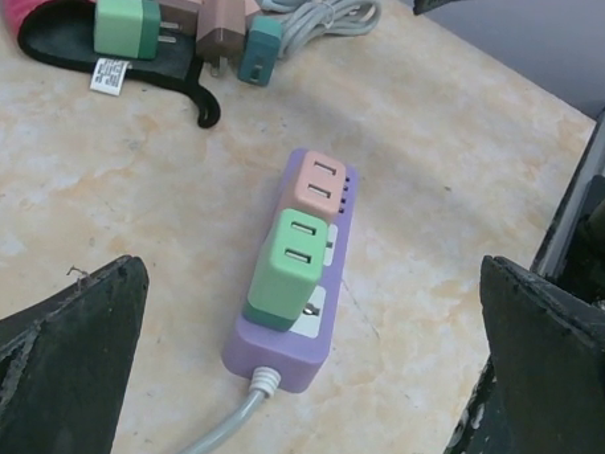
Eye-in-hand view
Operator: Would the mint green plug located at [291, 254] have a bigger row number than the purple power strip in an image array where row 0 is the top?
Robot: no
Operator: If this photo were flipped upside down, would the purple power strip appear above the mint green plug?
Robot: yes
